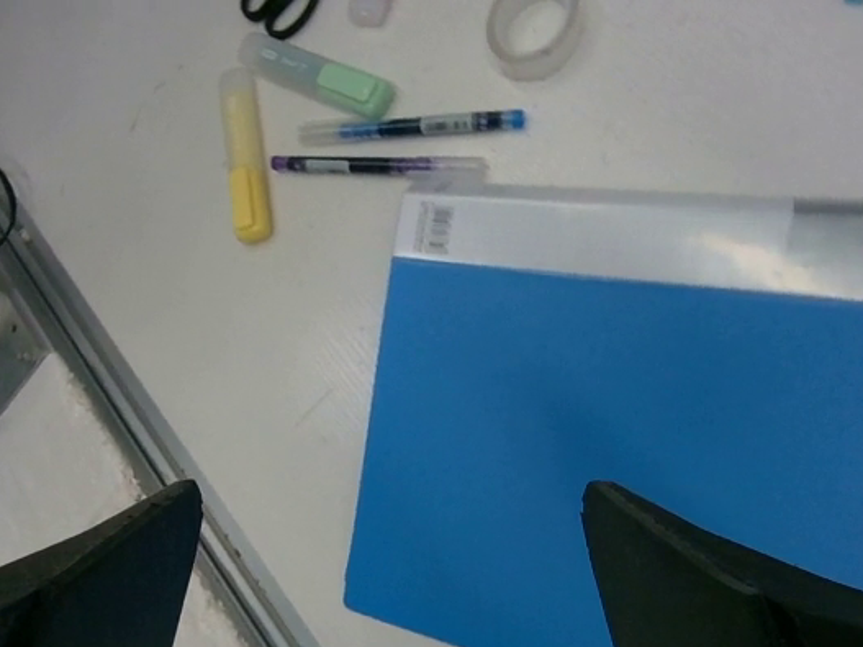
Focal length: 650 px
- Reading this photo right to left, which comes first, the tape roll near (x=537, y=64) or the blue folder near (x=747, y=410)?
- The blue folder.
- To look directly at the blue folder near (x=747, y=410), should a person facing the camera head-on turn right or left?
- Left.
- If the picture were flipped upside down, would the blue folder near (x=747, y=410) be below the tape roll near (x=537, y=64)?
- No.
